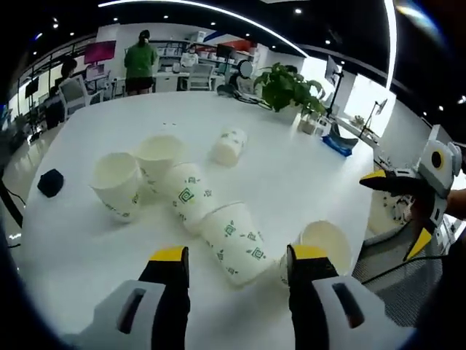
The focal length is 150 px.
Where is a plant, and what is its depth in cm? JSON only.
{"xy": [285, 87], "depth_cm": 59.0}
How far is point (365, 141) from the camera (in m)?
2.276
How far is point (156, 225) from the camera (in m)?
0.192
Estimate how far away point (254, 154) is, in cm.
40.7
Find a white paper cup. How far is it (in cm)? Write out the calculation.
Pixel: (186, 187)
Edges: (173, 207), (210, 186)
Apparent span = √((210 − 173)² + (207 − 186)²) = 43 px
Actual span ≈ 5.6 cm
Distance = focal length × actual span / apparent span = 150 × 5.6 / 43 = 19.5 cm
